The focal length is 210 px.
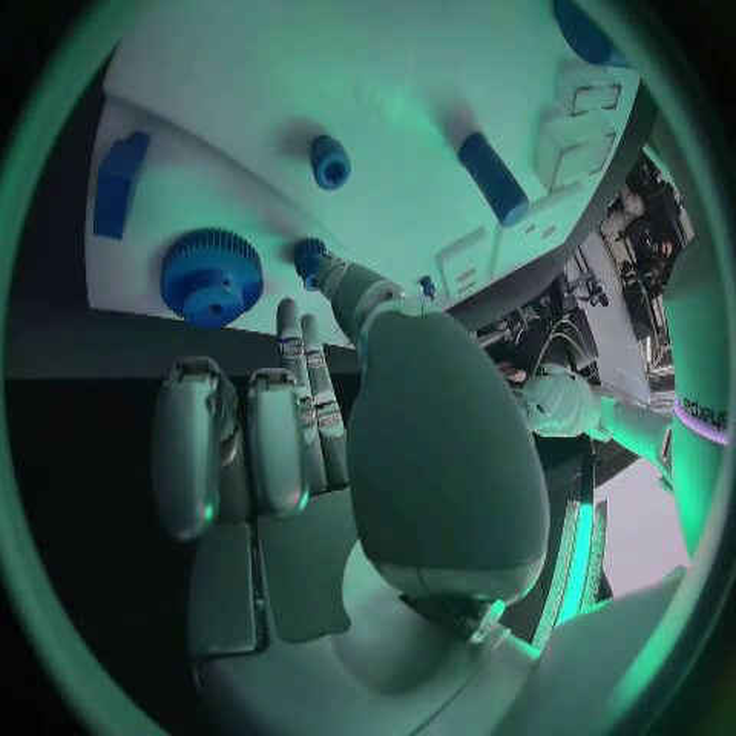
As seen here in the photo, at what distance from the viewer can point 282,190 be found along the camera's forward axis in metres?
0.07

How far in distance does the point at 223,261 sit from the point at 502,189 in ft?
0.44

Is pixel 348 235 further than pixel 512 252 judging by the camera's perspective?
No

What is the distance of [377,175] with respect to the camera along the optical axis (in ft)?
0.27

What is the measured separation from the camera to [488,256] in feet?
0.62

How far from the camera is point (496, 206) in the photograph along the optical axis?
0.227ft

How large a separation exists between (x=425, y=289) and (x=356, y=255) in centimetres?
10.1

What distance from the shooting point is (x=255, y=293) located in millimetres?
113

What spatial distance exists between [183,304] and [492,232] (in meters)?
0.24

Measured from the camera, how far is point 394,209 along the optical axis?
0.346 ft

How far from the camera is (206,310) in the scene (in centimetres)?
9.4

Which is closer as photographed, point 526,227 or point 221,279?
point 221,279

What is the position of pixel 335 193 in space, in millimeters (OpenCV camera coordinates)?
(-13, -66, 83)

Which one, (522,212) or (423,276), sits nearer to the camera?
(522,212)

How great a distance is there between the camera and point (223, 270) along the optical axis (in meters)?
0.09

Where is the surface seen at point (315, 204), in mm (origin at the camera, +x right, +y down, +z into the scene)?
(-23, -63, 85)

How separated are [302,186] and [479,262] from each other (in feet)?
0.66

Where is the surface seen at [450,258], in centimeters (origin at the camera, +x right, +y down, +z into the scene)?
(8.1, -8.1, 17.1)

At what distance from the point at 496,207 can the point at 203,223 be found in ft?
0.45

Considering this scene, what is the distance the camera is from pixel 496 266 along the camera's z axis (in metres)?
0.22

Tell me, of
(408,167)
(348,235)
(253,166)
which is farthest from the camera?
(348,235)

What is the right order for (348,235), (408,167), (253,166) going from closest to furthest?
(253,166) → (408,167) → (348,235)

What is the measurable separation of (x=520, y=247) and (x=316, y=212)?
0.25 metres
